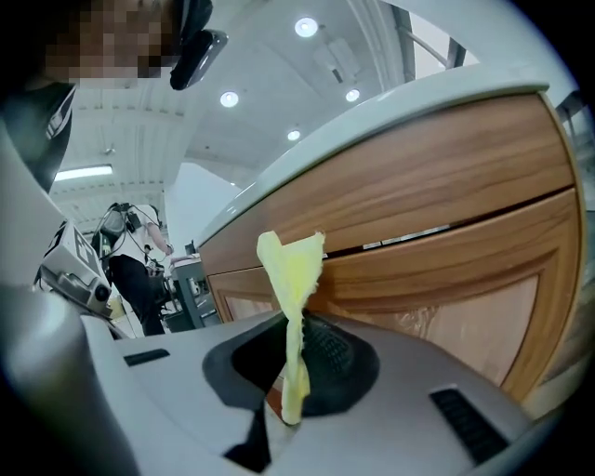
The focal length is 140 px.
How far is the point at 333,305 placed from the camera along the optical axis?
115 millimetres

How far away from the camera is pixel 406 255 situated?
7.7 centimetres

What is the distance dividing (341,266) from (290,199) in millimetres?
73

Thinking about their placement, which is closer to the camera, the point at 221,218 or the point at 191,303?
the point at 221,218

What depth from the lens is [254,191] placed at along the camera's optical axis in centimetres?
14.8

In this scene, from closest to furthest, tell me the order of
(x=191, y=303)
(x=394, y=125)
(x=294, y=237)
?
(x=394, y=125), (x=294, y=237), (x=191, y=303)

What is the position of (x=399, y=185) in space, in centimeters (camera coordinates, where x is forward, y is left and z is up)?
(7.3, -6.5, 3.5)

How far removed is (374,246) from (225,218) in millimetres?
198

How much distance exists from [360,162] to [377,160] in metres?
0.012

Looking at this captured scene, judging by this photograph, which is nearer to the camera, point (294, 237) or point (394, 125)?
point (394, 125)

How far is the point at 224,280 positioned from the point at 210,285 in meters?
0.105

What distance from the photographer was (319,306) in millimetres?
124

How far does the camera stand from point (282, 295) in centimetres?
9.0

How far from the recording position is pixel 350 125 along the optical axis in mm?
78

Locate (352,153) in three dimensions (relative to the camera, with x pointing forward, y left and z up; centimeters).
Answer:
(8.6, -4.0, 6.2)

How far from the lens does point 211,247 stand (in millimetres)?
259

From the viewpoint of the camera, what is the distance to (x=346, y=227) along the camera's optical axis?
0.099 meters

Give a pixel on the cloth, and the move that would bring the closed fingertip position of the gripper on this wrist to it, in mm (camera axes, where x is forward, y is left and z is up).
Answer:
[292, 280], offset (-16, -5, 27)

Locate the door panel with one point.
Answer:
(447,280)
